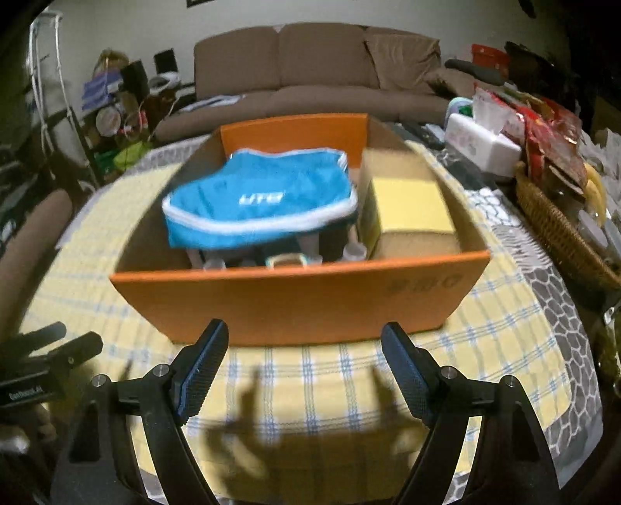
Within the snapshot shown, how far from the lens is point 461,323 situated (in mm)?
178

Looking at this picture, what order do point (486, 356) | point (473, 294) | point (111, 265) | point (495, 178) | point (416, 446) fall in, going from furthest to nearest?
point (495, 178) → point (111, 265) → point (473, 294) → point (486, 356) → point (416, 446)

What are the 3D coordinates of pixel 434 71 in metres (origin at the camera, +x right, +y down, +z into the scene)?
(0.829, -1.192, 1.003)

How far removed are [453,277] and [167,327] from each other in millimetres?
200

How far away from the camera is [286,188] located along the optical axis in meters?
0.207

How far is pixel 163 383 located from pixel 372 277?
10.2 centimetres

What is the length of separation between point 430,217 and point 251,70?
64.17 inches

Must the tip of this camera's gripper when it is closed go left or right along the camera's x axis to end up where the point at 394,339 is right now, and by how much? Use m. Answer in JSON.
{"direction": "right", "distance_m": 0.038}

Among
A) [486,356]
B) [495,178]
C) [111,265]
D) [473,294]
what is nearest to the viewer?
[486,356]

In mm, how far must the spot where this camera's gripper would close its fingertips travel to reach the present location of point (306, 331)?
33

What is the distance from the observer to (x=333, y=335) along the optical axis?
0.547 ft

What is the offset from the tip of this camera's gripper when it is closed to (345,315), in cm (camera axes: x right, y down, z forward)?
(2.4, -0.1, 1.4)

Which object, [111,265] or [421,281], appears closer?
[421,281]

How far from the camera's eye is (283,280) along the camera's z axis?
0.114m

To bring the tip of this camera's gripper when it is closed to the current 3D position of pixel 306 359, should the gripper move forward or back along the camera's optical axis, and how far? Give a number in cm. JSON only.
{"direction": "forward", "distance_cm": 4.3}

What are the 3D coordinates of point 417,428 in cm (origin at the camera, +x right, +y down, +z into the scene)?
(8.0, 12.1, 12.4)

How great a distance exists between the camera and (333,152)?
12.08 inches

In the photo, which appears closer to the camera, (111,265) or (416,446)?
(416,446)

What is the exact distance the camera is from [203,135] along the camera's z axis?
95.7cm

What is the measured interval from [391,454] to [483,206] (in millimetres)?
365

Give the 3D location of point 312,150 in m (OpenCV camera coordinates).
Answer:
(0.012, -0.156, 0.325)

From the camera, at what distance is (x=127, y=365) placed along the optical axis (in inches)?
6.37

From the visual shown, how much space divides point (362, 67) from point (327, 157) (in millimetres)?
1435

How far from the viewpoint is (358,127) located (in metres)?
0.322

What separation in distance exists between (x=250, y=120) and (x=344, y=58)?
847 mm

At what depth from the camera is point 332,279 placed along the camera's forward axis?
0.376 feet

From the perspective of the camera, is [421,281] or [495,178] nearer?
[421,281]
